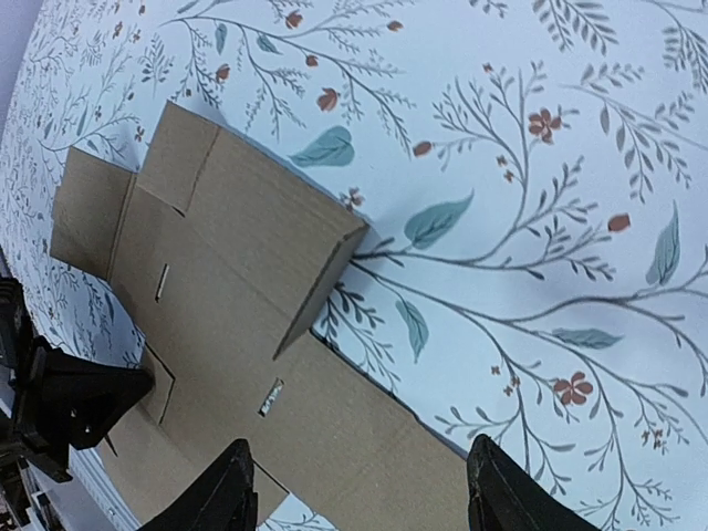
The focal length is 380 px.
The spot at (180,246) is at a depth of 21.5 cm.
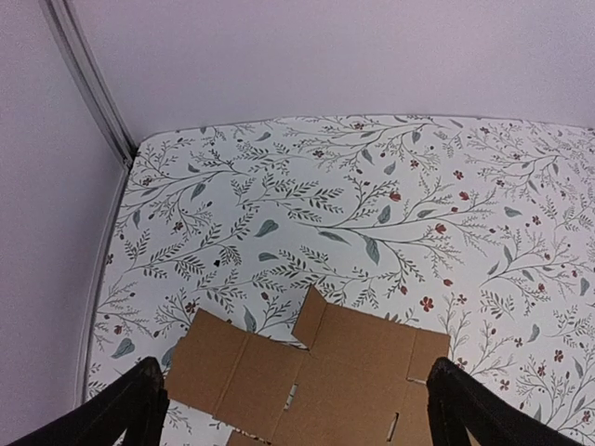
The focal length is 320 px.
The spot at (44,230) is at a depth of 30.4 cm.
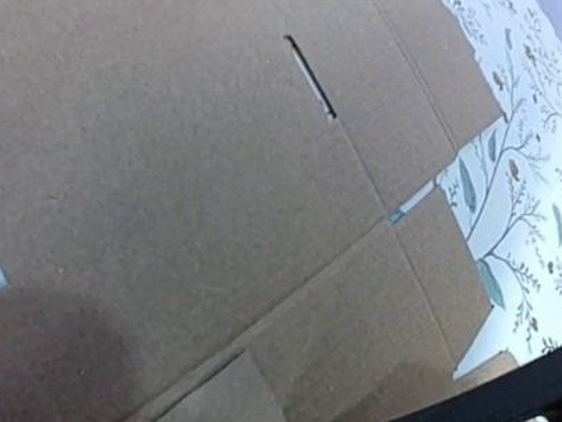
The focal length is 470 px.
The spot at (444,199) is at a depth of 17.5 cm.
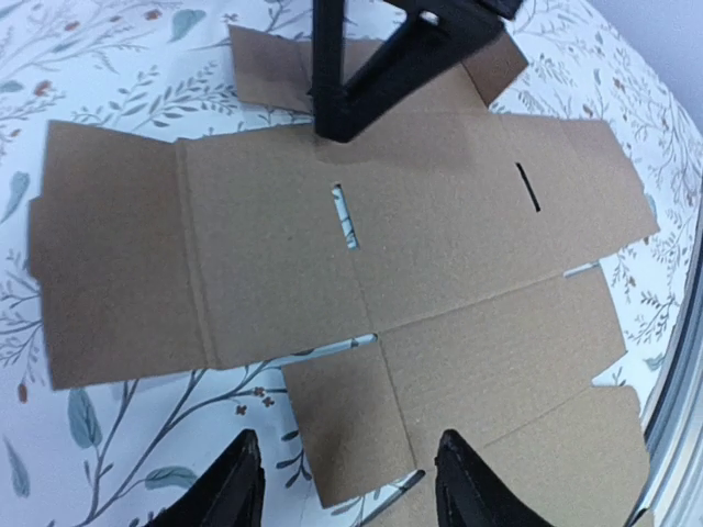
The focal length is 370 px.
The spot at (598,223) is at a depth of 19.7 cm.
